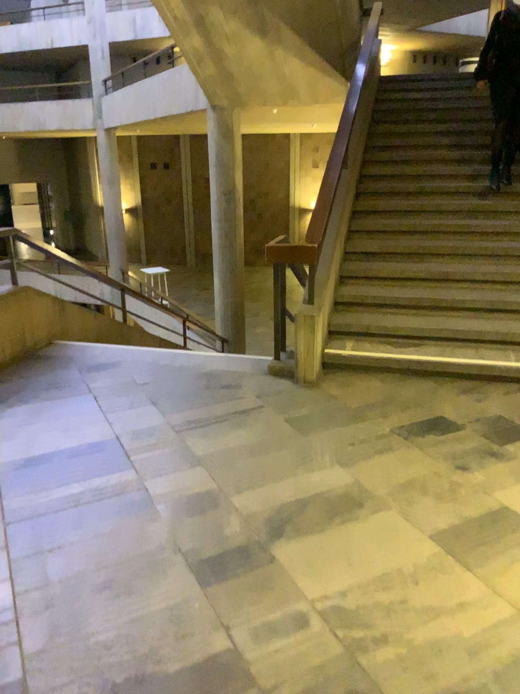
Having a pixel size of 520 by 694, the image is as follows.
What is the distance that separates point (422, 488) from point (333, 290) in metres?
2.22

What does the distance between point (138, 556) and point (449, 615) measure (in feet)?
3.76

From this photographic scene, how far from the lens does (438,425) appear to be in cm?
327

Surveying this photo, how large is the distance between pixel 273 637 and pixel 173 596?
0.39 meters

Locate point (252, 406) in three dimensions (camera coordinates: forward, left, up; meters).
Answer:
(3.54, 0.04, -0.41)

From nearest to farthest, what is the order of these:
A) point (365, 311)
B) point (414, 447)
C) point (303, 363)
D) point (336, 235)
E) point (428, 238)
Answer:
point (414, 447), point (303, 363), point (336, 235), point (365, 311), point (428, 238)

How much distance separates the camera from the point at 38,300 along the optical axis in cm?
459

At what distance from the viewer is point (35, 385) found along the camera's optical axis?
393 centimetres

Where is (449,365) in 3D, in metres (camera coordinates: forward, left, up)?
(3.99, -1.33, -0.19)

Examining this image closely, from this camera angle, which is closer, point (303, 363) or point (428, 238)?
point (303, 363)

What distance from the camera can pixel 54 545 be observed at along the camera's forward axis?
7.48 feet

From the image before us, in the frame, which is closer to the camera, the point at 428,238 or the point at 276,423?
the point at 276,423

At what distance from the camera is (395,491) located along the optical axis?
2631 millimetres

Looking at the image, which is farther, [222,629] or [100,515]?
[100,515]

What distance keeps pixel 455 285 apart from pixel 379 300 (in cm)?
63

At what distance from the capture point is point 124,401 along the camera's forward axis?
364 cm

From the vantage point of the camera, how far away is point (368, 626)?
1.87m

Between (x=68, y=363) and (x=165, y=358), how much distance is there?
2.41 ft

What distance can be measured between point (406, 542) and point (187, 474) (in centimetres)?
107

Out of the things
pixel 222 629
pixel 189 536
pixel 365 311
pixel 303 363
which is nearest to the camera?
pixel 222 629

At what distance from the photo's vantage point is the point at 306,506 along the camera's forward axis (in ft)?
8.25

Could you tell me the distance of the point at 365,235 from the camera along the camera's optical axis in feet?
16.1

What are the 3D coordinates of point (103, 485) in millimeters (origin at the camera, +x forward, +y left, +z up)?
(2693, 732, -684)
